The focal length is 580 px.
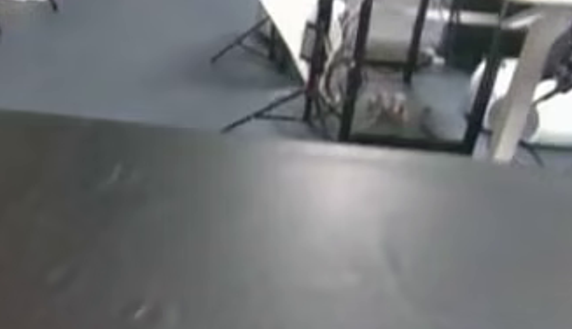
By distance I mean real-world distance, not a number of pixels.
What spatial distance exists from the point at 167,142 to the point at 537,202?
31.5 cm

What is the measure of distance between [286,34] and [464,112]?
0.983 m

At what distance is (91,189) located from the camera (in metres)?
0.427

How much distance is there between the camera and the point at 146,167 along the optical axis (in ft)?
1.541

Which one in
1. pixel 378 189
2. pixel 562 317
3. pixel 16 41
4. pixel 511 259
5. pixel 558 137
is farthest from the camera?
pixel 16 41

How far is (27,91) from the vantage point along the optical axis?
2.727 meters

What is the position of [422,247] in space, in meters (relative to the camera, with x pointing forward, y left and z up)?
(0.410, -0.094, -0.059)

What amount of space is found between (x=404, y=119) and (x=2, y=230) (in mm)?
2586

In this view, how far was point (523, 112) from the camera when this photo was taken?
1.606 meters

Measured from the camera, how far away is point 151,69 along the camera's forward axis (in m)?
3.163

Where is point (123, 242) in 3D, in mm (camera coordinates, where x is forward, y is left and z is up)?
(375, 110, -52)

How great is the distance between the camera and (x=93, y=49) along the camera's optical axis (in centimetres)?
337.5

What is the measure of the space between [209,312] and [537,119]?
2.528m

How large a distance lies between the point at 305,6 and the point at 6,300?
3.121m

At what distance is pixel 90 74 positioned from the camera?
302.2 centimetres

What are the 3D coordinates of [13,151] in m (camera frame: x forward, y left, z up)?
(0.469, 0.232, 0.012)

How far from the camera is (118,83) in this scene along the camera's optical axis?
2933 mm

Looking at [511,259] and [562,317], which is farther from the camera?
[511,259]

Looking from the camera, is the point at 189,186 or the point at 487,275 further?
the point at 189,186

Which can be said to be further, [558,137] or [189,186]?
[558,137]

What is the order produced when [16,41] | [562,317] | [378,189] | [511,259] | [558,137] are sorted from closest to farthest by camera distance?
1. [562,317]
2. [511,259]
3. [378,189]
4. [558,137]
5. [16,41]

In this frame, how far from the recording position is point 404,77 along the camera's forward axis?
3.362m

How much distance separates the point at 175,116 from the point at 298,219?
2.291 m
